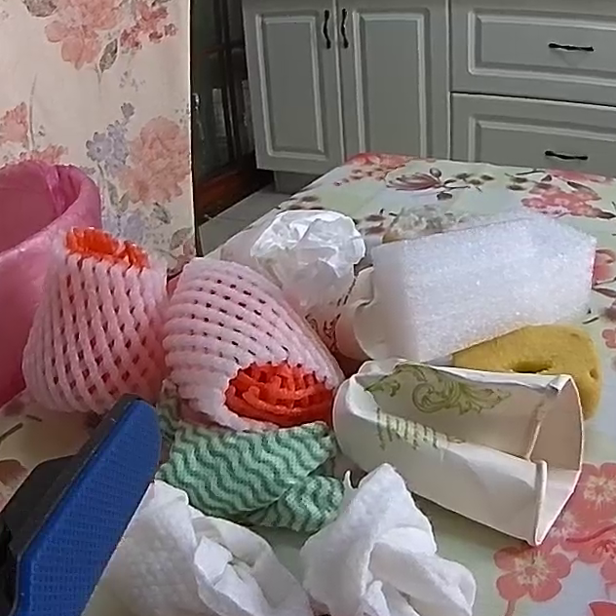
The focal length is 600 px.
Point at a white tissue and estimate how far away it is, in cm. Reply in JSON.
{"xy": [376, 567], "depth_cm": 16.0}
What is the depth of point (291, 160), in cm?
213.6
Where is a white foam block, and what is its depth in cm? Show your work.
Location: (451, 290)
Opposite edges: (470, 226), (494, 336)
Size in the image = √((494 − 470)² + (336 − 226)²) = 113 px
Real size ≈ 5.1 cm
Distance from the camera = focal length × real size ÷ size in the image = 600 × 5.1 ÷ 113 = 27.1 cm
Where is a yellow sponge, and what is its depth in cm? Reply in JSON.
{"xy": [549, 348], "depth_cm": 26.6}
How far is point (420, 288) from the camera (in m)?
0.248
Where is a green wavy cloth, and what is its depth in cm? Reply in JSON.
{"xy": [256, 480], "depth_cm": 20.9}
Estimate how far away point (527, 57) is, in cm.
165.6
